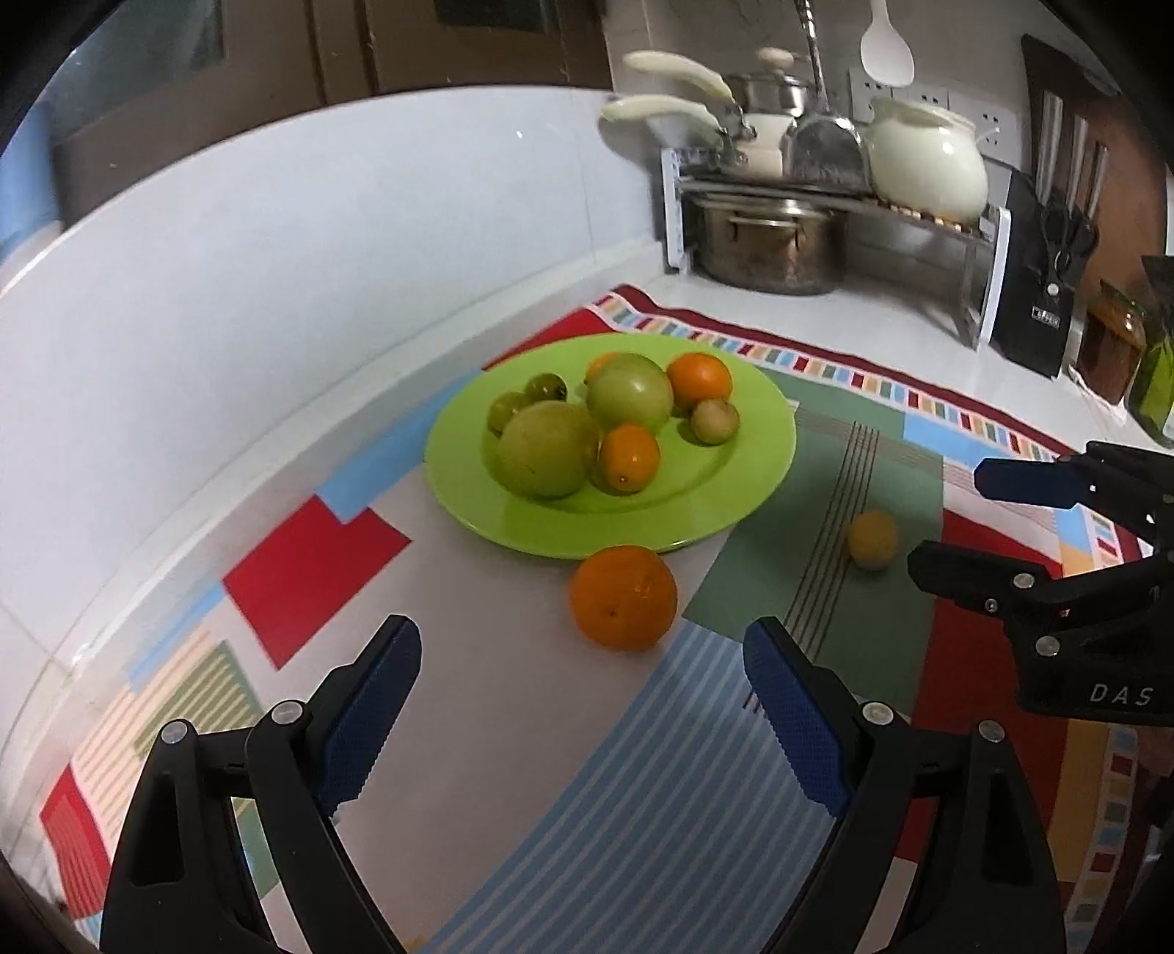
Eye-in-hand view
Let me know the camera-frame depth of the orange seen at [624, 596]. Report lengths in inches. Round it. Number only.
6
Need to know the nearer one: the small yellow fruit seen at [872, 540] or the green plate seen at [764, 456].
small yellow fruit
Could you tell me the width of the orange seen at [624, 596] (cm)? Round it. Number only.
4
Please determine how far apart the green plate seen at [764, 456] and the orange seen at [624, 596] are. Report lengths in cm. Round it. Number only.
12
